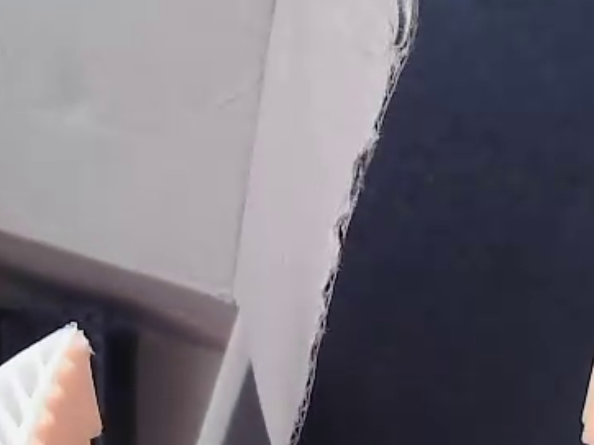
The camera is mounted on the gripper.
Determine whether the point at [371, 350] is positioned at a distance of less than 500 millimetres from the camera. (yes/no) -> yes
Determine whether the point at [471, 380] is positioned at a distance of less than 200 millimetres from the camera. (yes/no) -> no
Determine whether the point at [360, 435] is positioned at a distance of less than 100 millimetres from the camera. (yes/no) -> no
